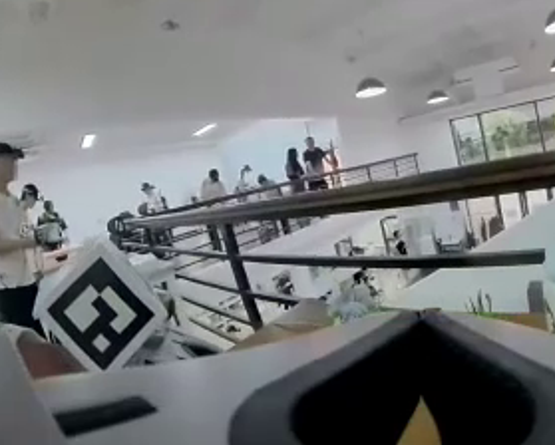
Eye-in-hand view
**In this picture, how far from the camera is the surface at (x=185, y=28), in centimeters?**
~376.0 cm

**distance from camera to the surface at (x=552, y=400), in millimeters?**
~43 mm

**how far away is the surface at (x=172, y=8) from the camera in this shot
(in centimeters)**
~346.0 cm

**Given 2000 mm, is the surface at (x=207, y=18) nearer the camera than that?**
No

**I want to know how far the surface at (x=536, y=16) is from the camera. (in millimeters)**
~2626 mm

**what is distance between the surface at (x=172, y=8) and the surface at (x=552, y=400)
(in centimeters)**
~455.7 cm

